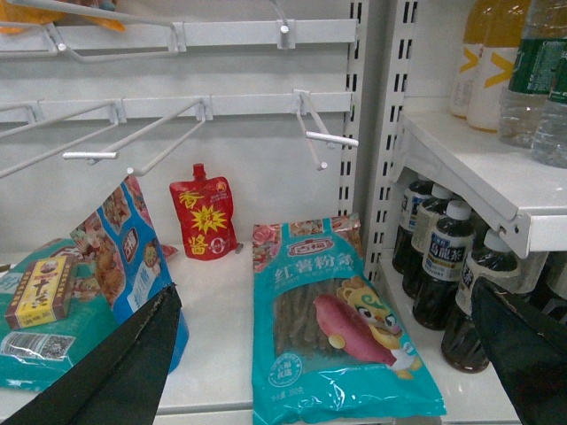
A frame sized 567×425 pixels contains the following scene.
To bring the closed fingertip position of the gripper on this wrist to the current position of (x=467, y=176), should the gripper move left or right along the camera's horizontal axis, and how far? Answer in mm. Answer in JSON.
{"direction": "right", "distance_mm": 173}

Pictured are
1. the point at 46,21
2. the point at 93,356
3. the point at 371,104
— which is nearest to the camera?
the point at 93,356

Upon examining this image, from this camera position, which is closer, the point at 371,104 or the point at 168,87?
the point at 168,87

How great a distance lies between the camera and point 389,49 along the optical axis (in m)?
0.546

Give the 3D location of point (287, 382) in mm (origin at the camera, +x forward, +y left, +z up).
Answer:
(385, 3, -176)

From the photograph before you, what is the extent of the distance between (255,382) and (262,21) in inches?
18.18

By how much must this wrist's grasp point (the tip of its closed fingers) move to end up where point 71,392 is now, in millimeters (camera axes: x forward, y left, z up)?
(-37, 48, -8)

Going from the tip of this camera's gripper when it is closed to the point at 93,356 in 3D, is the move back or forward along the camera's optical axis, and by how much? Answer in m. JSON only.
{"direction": "back", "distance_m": 0.029}

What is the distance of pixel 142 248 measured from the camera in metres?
0.406

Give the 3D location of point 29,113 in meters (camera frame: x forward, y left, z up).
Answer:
(0.523, 0.387, 0.161)

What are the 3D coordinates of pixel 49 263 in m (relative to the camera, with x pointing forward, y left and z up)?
(0.497, 0.340, -0.060)

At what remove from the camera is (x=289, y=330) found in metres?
0.449

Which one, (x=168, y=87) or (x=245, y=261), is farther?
(x=245, y=261)

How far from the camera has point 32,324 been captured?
0.422 meters

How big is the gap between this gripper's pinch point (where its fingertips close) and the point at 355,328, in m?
0.356

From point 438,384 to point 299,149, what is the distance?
0.415 metres

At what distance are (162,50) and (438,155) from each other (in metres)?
0.406

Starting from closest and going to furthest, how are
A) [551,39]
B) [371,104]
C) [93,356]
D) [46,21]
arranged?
[93,356]
[551,39]
[46,21]
[371,104]

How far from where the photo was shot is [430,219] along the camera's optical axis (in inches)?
20.88

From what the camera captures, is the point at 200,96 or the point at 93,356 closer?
the point at 93,356

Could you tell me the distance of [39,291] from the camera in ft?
1.460

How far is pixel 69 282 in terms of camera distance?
1.560 feet

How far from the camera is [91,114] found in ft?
1.736

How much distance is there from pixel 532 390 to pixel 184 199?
557 millimetres

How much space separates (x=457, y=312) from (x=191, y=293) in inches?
15.31

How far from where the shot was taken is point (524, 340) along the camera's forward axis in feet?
0.264

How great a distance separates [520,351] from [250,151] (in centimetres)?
55.8
